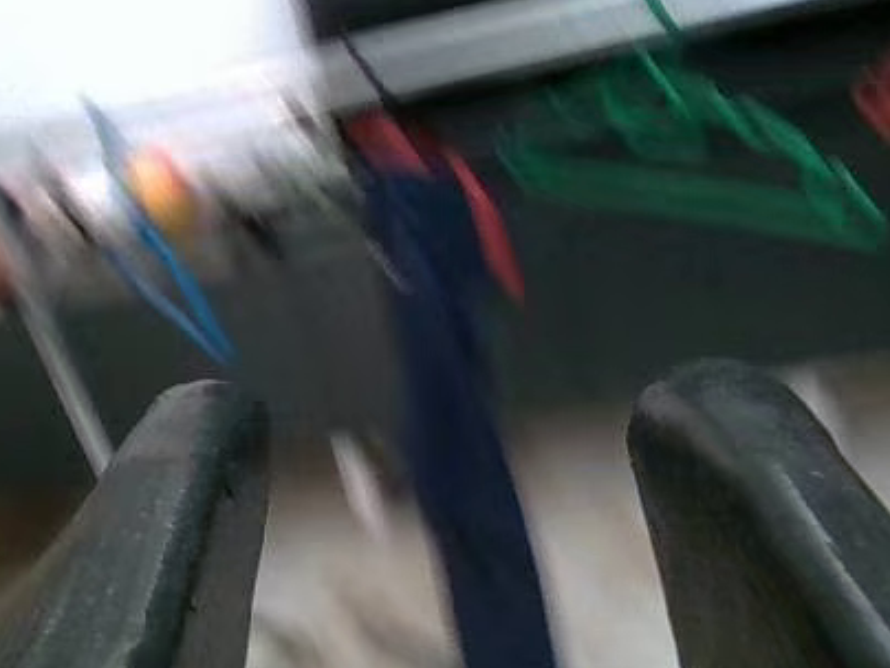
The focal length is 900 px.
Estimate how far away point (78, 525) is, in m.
0.071
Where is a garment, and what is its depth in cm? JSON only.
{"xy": [494, 569], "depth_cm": 88.6}
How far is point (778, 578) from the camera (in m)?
0.068
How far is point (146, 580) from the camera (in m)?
0.064
